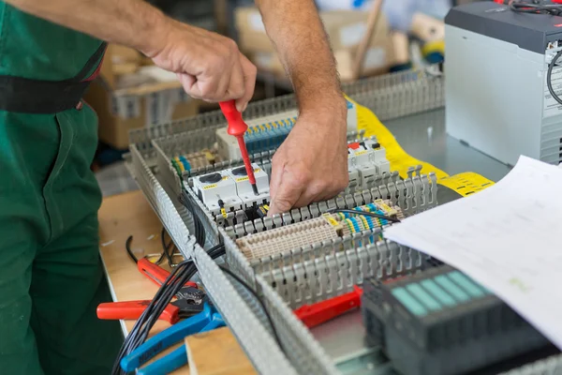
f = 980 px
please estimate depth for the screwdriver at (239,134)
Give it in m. 1.330 metres
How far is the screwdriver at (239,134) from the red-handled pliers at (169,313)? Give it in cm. 25.7 centimetres
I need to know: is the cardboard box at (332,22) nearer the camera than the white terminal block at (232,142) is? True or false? false
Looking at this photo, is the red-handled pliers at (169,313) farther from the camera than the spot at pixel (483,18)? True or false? false
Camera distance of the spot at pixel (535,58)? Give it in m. 1.422 metres
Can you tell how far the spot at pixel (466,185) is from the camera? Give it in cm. 144.5 centimetres
